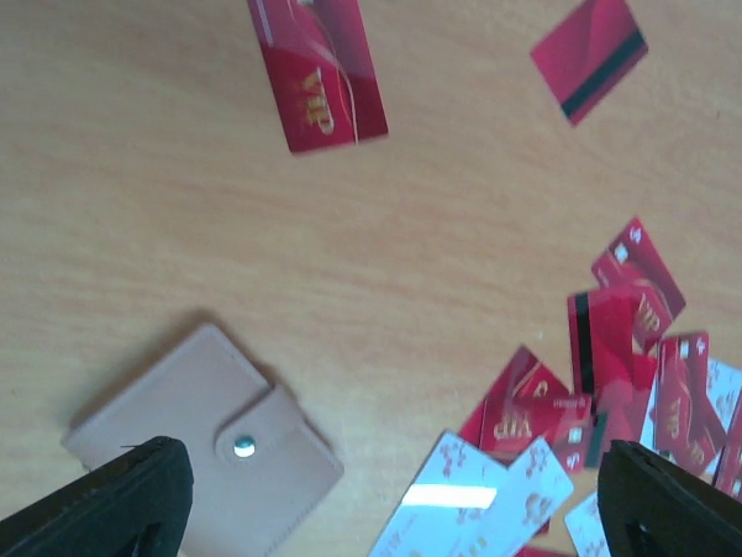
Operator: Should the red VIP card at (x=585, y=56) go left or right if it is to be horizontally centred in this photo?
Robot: Left.
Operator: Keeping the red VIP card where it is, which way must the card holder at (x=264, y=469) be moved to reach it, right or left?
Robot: Right.
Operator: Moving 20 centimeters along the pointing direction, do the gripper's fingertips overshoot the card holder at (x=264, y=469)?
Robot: Yep.
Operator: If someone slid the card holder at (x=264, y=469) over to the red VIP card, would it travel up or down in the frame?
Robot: Up.
